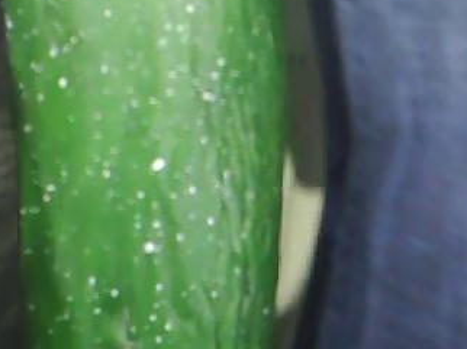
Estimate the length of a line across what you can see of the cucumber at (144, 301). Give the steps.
True span ≈ 3.4 cm
Edge pixels: (24, 303), (272, 300)
Apparent span = sqrt((272 - 24)^2 + (303 - 300)^2) = 248 px
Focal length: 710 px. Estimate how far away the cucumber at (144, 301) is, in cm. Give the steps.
Depth = focal length * true span / apparent span = 710 * 3.4 / 248 = 9.7 cm
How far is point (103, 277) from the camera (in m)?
0.093
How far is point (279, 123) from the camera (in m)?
0.097
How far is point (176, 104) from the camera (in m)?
0.091
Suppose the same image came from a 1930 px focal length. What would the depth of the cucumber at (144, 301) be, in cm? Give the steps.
Depth = focal length * true span / apparent span = 1930 * 3.4 / 248 = 26.5 cm
